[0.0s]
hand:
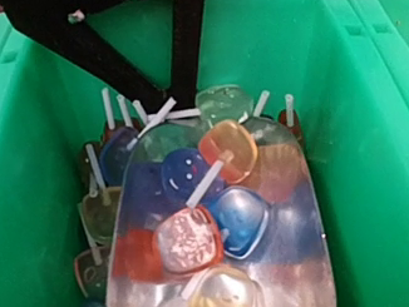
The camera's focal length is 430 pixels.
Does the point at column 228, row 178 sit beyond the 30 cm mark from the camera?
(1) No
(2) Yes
1
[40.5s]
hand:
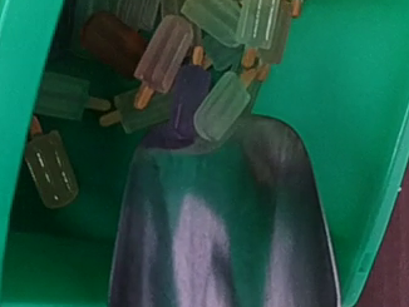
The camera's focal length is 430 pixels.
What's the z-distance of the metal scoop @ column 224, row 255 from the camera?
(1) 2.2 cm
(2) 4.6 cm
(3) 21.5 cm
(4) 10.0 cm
4
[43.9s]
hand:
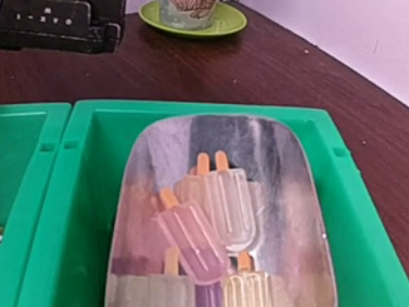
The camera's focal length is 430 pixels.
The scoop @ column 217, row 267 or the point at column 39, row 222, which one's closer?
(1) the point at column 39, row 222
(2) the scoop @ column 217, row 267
2
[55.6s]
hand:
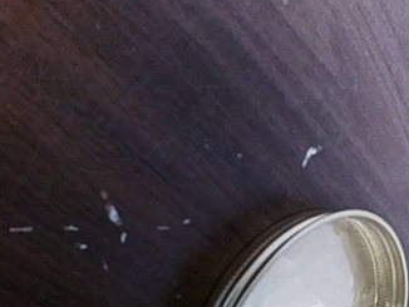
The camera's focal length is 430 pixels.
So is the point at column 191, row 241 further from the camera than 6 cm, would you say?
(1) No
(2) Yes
2
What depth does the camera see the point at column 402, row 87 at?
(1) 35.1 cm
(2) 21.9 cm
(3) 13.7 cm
3
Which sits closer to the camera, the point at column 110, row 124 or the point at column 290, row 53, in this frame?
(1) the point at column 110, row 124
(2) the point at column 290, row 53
1
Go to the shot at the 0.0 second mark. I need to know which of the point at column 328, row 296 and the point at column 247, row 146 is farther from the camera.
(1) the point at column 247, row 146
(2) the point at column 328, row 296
1
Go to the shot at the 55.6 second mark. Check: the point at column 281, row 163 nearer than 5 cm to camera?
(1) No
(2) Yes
1
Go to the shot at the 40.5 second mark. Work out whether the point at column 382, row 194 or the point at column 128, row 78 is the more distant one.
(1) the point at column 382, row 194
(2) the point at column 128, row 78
2
